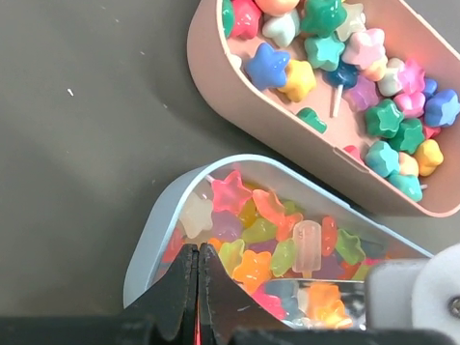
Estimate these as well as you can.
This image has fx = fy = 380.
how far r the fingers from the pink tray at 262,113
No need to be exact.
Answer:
Something like 7 cm.
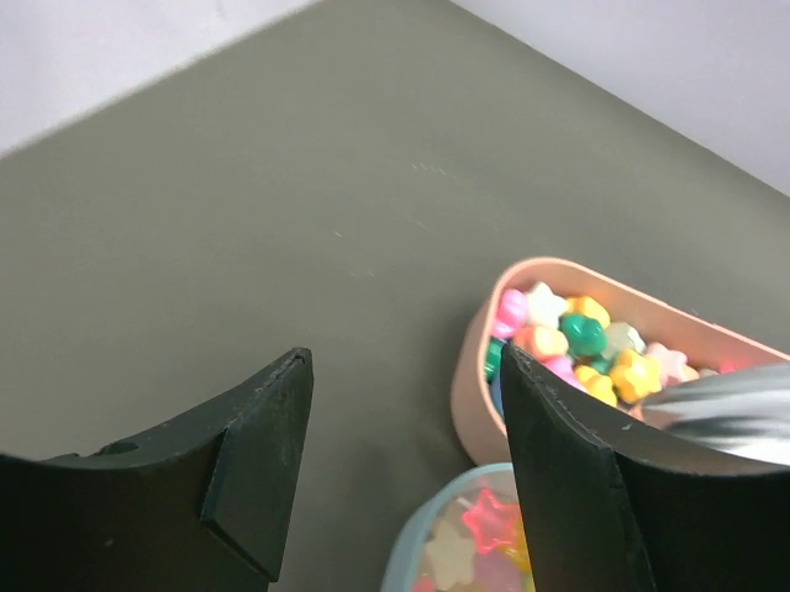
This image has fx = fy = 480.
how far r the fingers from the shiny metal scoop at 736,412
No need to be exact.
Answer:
Something like 13 cm.
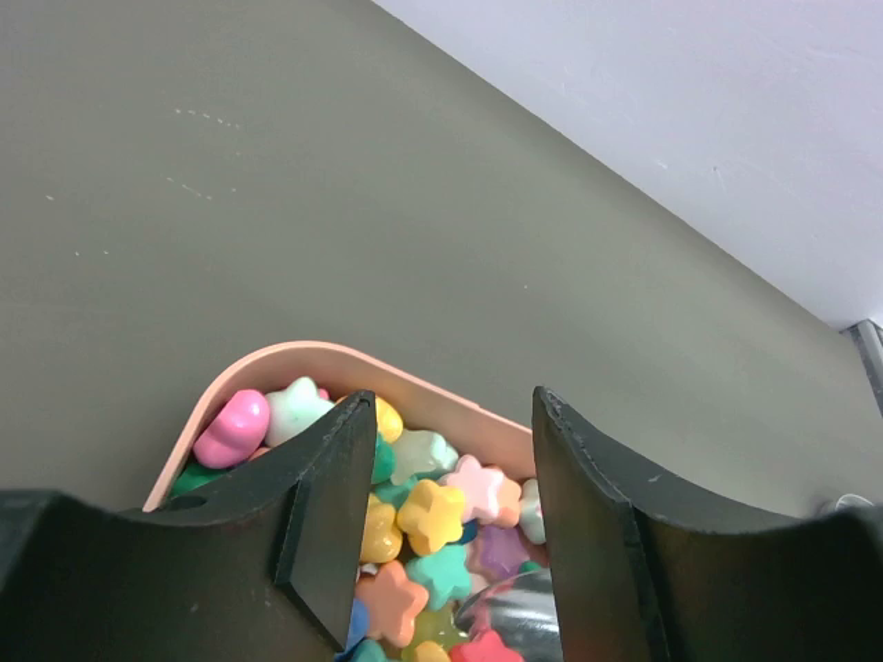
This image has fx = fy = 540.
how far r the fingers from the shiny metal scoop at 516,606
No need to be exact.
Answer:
Something like 8 cm.
